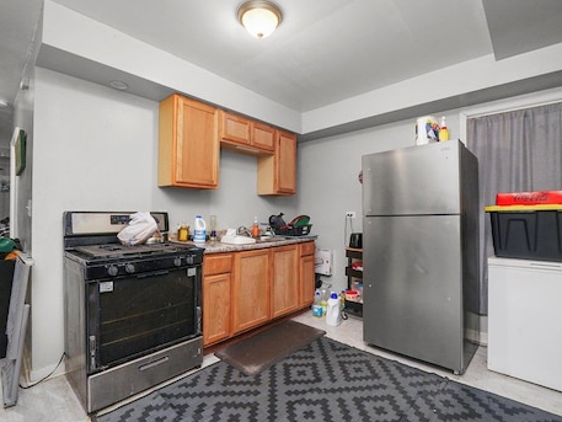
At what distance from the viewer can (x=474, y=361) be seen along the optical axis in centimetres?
244

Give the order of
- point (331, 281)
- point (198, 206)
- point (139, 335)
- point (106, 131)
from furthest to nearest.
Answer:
point (331, 281) → point (198, 206) → point (106, 131) → point (139, 335)

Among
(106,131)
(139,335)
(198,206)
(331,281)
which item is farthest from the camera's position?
(331,281)

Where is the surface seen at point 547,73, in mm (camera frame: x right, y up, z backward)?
(2116, 1092, -2300)

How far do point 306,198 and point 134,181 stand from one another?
7.83 ft

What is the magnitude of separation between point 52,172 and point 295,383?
2458 mm

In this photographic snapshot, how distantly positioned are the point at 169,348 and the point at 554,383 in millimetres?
2755

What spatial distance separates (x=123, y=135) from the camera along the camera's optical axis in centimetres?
265

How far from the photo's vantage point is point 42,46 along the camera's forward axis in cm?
197

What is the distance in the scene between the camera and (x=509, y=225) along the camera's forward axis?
224 centimetres

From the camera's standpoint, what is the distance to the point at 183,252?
219 cm

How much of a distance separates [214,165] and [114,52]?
4.04ft

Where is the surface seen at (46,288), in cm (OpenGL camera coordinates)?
(-182, -60, -221)

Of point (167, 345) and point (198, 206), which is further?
point (198, 206)

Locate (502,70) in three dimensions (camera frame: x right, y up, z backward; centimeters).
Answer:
(190, 120, -249)

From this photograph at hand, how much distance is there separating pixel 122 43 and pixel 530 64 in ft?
10.8

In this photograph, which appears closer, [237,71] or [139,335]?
[139,335]

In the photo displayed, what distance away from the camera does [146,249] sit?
2185mm

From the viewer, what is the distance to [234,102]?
3159 mm

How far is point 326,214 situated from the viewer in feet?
13.4

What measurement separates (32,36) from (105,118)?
0.81 m

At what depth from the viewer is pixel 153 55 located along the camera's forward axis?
8.15 ft
